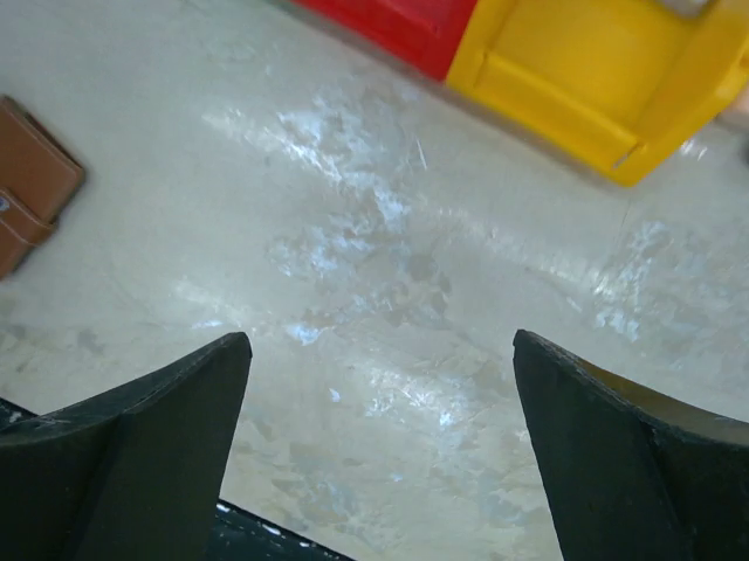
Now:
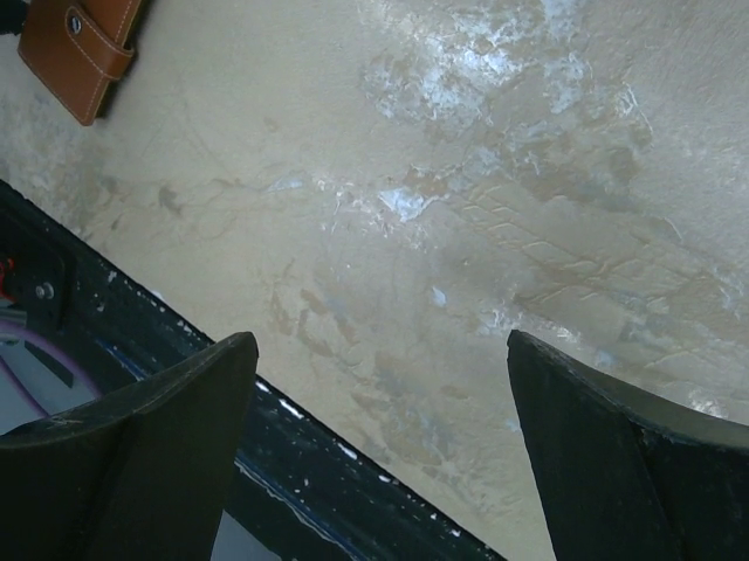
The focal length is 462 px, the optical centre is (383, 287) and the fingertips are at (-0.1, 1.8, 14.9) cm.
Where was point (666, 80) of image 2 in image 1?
[454, 256]
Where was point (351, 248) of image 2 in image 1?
[265, 367]
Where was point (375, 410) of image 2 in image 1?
[292, 489]
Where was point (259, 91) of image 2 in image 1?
[181, 256]
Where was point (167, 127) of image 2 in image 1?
[90, 283]
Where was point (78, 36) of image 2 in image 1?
[4, 213]
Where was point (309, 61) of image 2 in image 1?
[224, 237]
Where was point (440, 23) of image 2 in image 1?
[320, 220]
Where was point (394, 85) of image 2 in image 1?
[292, 255]
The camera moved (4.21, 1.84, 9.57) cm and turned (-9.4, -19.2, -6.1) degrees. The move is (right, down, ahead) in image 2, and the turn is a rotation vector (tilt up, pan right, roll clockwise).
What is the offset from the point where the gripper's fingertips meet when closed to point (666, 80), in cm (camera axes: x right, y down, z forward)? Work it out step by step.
Match in image 1: (454, 256)
Lens distortion: small
Corrected for the turn = (454, 256) rotated by (9.4, 19.2, 6.1) degrees = (640, 187)
Shift in y = 187 − 80 = 107 px
Pixels from centre = 187 − 287 = -100 px
Depth = (focal length × move down − pixels from centre × move ahead) / shift = (462 × 1.84 − (-100) × 9.57) / 107 = (850.08 − (-957)) / 107 = 1807.08 / 107 = 16.9 cm
Right of the camera ≈ 10.5 cm
Down from the camera ≈ -7.7 cm
Offset = (right, down, depth) − fingertips = (10.5, -7.7, 16.9) − (-0.1, 1.8, 14.9) = (10.6, -9.5, 2.0) cm
If I closed now, would that point be between the fingertips? no
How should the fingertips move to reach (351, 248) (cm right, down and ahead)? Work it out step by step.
Match in image 1: (265, 367)
Lens distortion: small
Corrected for the turn = (265, 367) rotated by (9.4, 19.2, 6.1) degrees = (419, 284)
Shift in x = 419 − 351 = 68 px
Pixels from centre = 419 − 383 = 36 px
Depth = (focal length × move right − pixels from centre × move ahead) / shift = (462 × 4.21 − 36 × 9.57) / 68 = (1945.02 − 344.52) / 68 = 1600.5 / 68 = 23.5 cm
Right of the camera = (x − centre x) × depth / focal length = (351 − 383) × 23.5 / 462 = -1.6 cm
Down from the camera = (y − centre y) × depth / focal length = (248 − 287) × 23.5 / 462 = -2.0 cm
Offset = (right, down, depth) − fingertips = (-1.6, -2.0, 23.5) − (-0.1, 1.8, 14.9) = (-1.5, -3.8, 8.6) cm
If I closed now, would that point be between the fingertips? no
